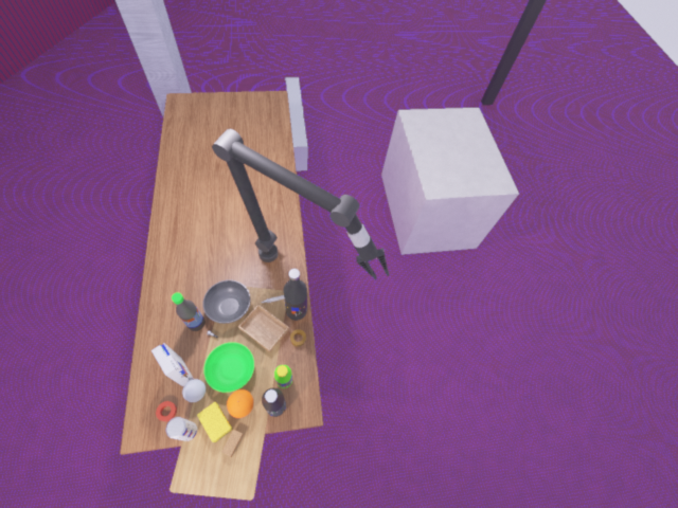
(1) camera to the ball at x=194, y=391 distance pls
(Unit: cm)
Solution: 113.9 cm
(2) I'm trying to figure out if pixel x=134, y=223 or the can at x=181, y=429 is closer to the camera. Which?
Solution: the can at x=181, y=429
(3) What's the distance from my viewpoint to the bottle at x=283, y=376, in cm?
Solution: 112.2 cm
